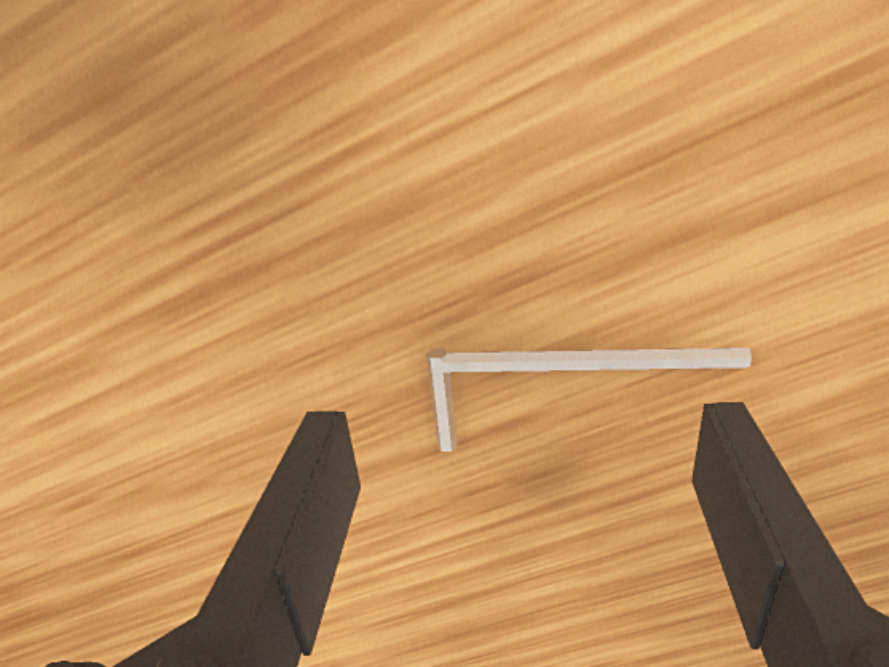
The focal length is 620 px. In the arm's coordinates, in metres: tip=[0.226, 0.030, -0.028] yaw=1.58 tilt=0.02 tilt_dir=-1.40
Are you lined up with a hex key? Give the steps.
Hex key: at (559, 361)
Going straight down, the gripper lands at: (525, 365)
Error right in the image ≈ 0.009 m
Error up in the image ≈ 0.002 m
Image right, in the arm's axes = (cos(yaw), sin(yaw)) = (cos(1.58), sin(1.58)) = (-0.009, 1.000)
Image up, in the arm's axes = (-sin(yaw), cos(yaw)) = (-1.000, -0.009)
Move = error right × image right + error up × image up = 0.009 × (-0.009, 1.000) + 0.002 × (-1.000, -0.009) = (-0.002, 0.009) m
Target = tip + move = (0.226, 0.030) + (-0.002, 0.009) = (0.224, 0.039) m
Length of the move = √((-0.002)² + 0.009²) = 0.009 m
Lined up (within 0.02 m)? 0.009 < 0.02, so yes
